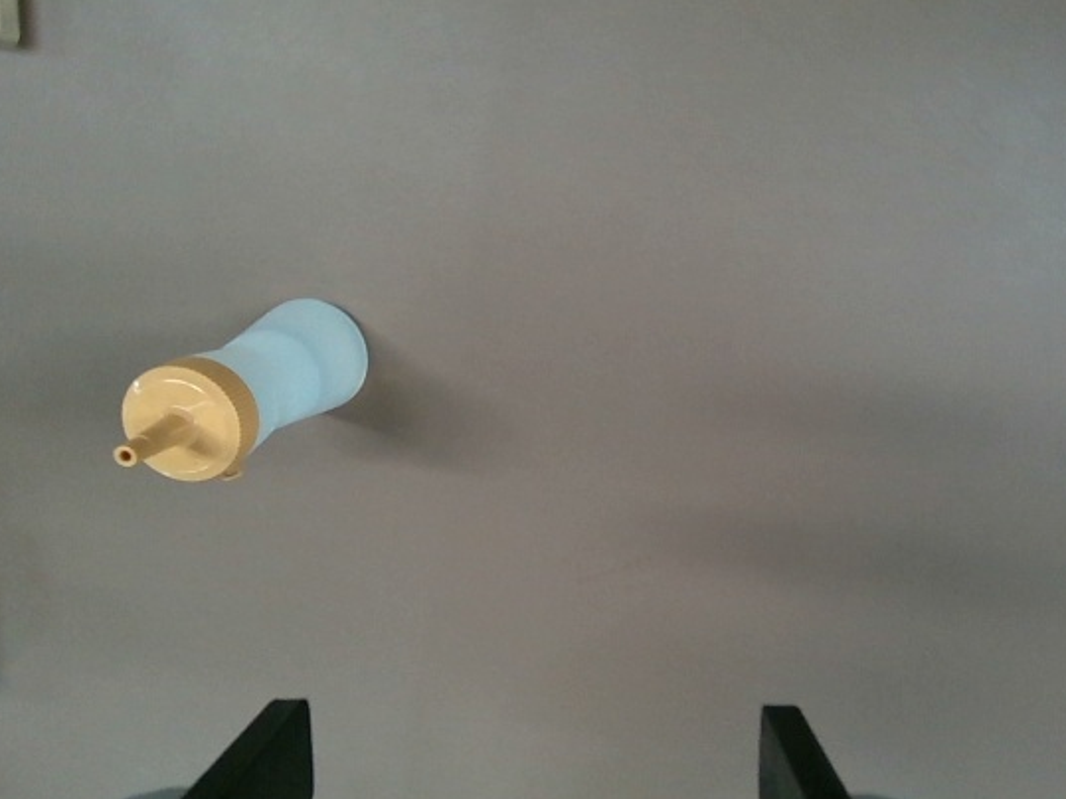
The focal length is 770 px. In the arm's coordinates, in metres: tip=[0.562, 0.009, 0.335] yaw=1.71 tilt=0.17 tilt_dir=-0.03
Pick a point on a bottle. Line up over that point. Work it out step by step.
Bottle: at (198, 410)
Going straight down, the gripper lands at: (584, 389)
Offset right in the image ≈ -0.163 m
Offset up in the image ≈ 0.025 m, ignoring height (the point only appears below the landing spot because of the viewpoint)
Image right, in the arm's axes = (cos(yaw), sin(yaw)) = (cos(1.71), sin(1.71)) = (-0.139, 0.990)
Image up, in the arm's axes = (-sin(yaw), cos(yaw)) = (-0.990, -0.139)
Move = offset right × image right + offset up × image up = -0.163 × (-0.139, 0.990) + 0.025 × (-0.990, -0.139) = (-0.002, -0.165) m
New position = tip + move = (0.562, 0.009) + (-0.002, -0.165) = (0.560, -0.156) m
Distance to move = √((-0.002)² + (-0.165)²) = 0.165 m
Lined up before the move (within 0.02 m)? 0.165 ≥ 0.02, so no
